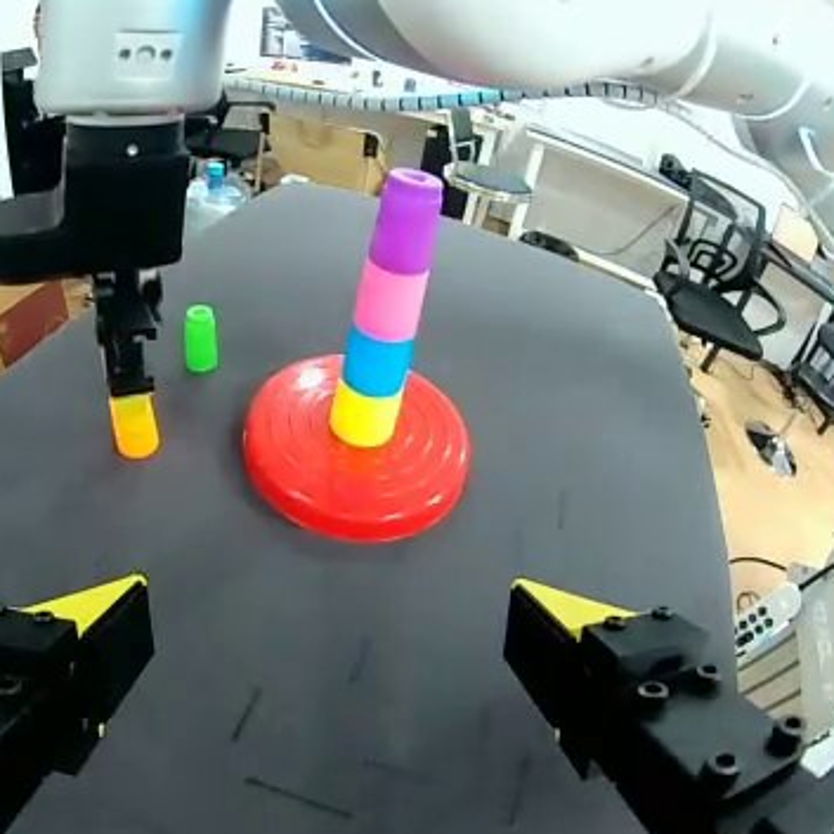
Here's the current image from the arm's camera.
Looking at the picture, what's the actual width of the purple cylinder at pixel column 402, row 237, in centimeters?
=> approximately 3.3 cm
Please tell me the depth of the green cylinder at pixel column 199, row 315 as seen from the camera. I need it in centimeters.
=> approximately 42.2 cm
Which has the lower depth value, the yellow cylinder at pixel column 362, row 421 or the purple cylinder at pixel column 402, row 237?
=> the purple cylinder
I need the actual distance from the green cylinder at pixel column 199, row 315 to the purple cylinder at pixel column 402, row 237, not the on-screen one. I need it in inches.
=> approximately 8.9 in
